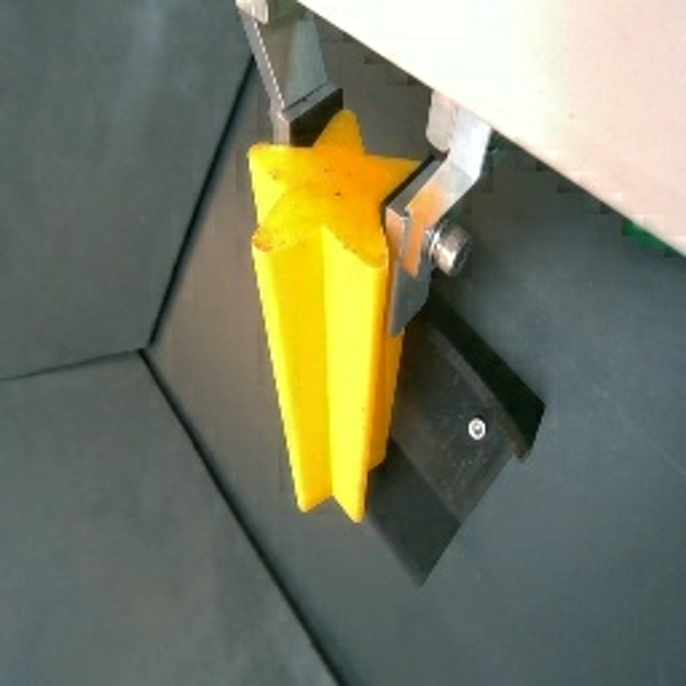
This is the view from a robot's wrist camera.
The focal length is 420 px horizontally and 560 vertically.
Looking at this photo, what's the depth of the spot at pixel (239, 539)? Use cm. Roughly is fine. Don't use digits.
Thirty-six centimetres.
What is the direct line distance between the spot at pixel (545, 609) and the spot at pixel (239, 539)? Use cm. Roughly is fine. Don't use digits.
Twenty-four centimetres.
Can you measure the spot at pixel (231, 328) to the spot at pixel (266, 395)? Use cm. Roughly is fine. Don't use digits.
Six centimetres.
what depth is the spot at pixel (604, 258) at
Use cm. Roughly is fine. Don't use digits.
Twenty-two centimetres.
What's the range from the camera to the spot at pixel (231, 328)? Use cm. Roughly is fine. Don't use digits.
Thirty-seven centimetres.
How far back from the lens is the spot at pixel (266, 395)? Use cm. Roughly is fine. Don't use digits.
Thirty-five centimetres.
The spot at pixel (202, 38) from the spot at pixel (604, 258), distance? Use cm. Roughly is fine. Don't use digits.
Thirty centimetres.
